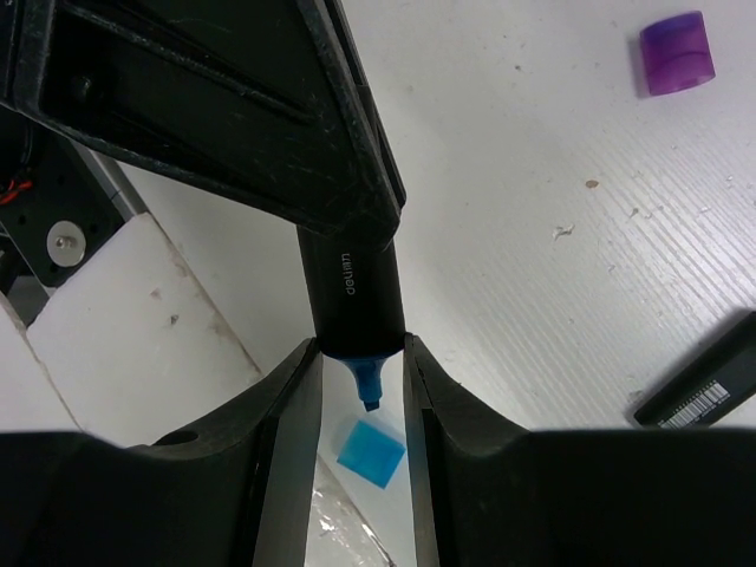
end effector to the purple cap axial:
0.130 m
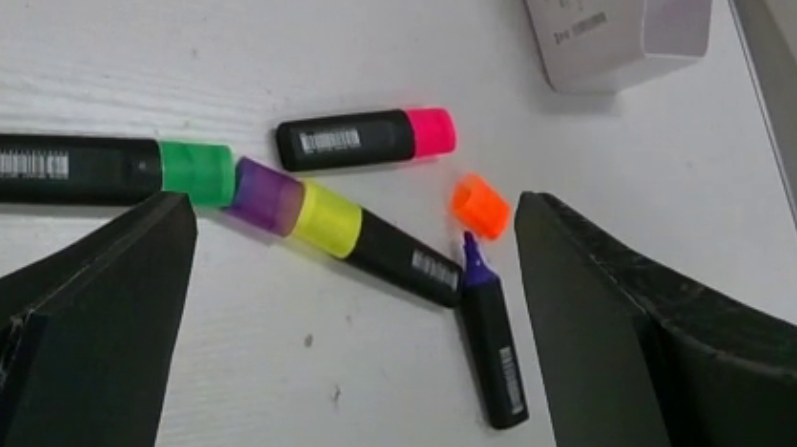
end effector to the purple cap axial:
0.093 m
